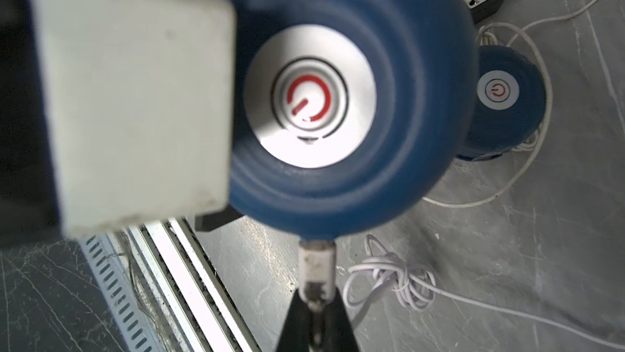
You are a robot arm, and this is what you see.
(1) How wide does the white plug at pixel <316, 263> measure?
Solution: 1.1 centimeters
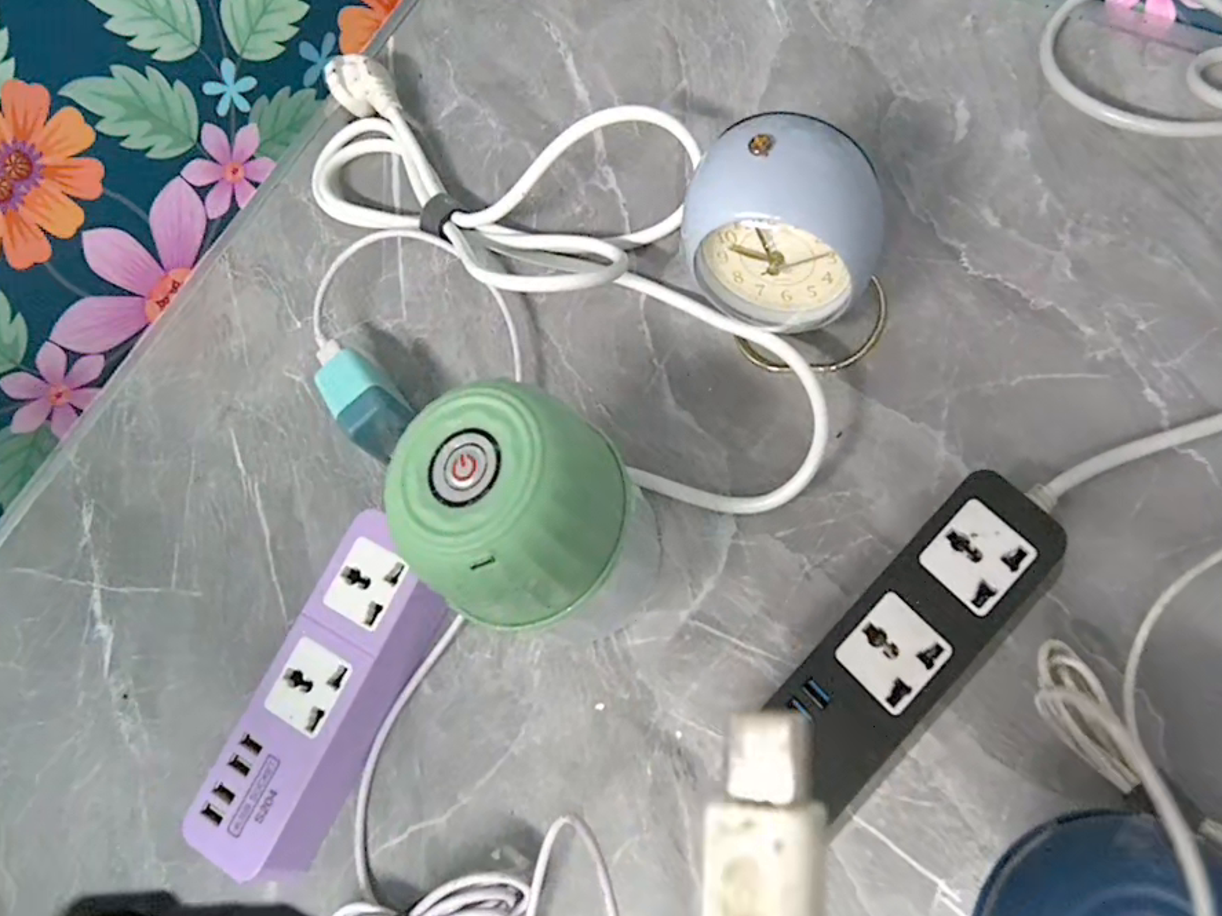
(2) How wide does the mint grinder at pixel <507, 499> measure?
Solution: 8.3 centimeters
